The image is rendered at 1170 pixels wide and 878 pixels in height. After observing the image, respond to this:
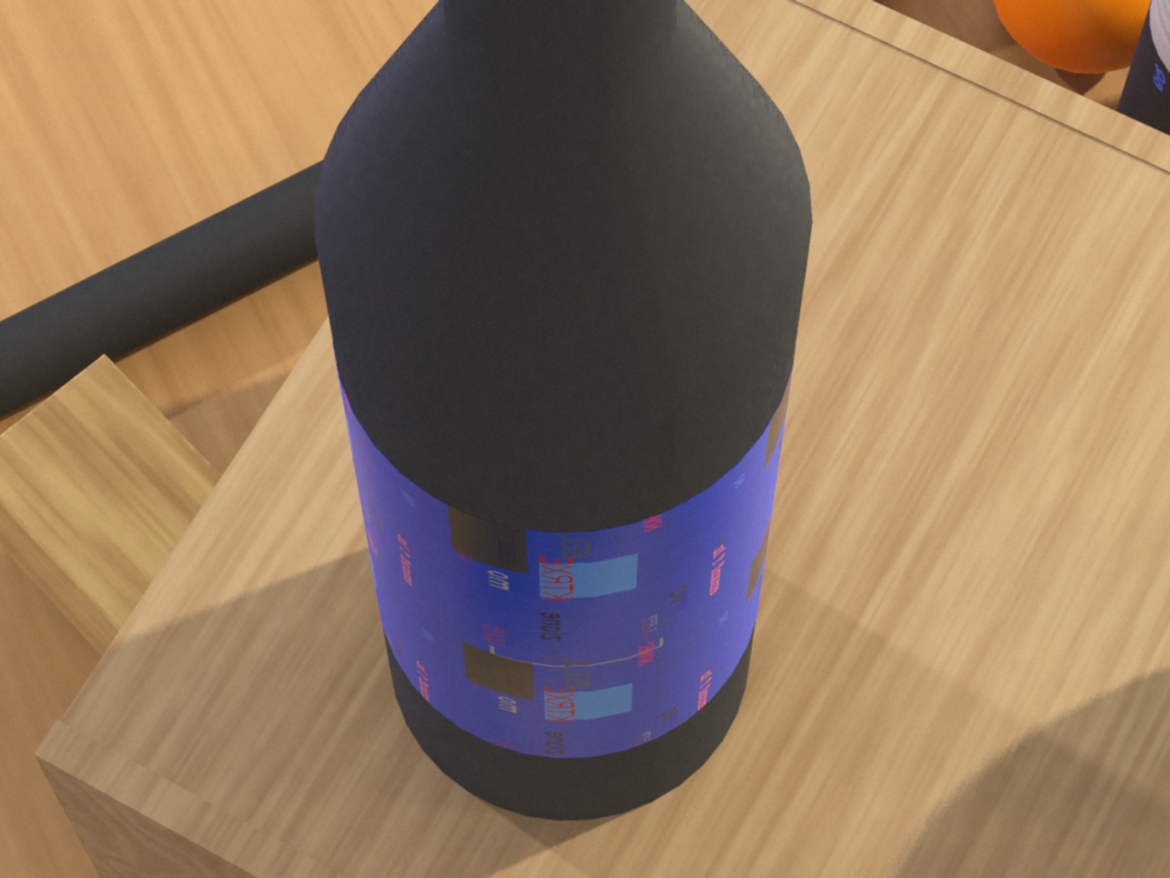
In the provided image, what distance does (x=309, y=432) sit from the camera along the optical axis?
0.632 meters

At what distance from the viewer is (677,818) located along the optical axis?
0.595 meters

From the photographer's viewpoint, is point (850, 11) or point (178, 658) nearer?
point (178, 658)

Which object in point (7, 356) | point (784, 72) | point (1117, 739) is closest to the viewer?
point (1117, 739)

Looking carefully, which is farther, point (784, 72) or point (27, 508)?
point (27, 508)

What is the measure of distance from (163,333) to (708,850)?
1.064 feet

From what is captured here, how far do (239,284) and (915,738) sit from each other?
1.062ft

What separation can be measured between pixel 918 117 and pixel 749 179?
10.06 inches

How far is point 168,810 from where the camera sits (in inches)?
23.43

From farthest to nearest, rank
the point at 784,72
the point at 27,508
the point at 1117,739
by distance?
the point at 27,508
the point at 784,72
the point at 1117,739

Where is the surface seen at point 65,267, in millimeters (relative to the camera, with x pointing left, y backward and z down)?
(157, -876, -52)

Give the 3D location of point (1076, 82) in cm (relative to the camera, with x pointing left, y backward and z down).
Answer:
(-15.3, -90.3, -11.1)

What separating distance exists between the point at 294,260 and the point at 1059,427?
0.301 metres

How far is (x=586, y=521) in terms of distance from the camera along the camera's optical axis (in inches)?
17.92

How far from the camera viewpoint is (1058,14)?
2.835 feet

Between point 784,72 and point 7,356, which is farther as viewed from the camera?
point 7,356

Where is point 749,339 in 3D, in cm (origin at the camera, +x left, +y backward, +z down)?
(-2.4, -42.9, -1.5)

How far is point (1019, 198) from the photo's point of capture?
65.7 cm

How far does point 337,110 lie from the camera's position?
2.950ft

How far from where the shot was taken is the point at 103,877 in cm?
67.8

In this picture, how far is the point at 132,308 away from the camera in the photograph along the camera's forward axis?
2.767 feet

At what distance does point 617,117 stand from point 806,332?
10.10 inches

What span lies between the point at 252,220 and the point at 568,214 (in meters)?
0.466
